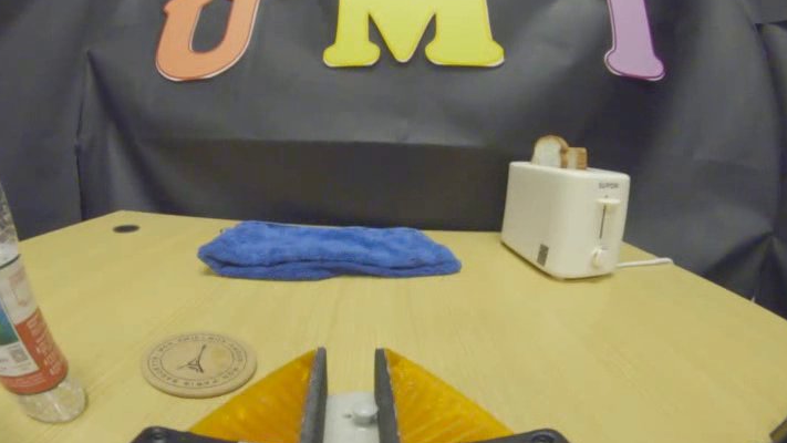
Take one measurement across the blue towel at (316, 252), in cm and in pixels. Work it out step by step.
Physical size ≈ 35.7 cm
Edges: (200, 248), (457, 259)
Apparent size = √((457 - 200)² + (259 - 248)²) = 257 px
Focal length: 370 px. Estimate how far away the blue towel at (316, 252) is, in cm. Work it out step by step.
Depth = focal length × physical size / apparent size = 370 × 35.7 / 257 = 51.4 cm
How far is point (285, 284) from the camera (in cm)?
43.1
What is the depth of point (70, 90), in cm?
72.4
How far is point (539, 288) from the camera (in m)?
0.416
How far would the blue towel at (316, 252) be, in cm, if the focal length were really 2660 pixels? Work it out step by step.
Depth = focal length × physical size / apparent size = 2660 × 35.7 / 257 = 369.5 cm
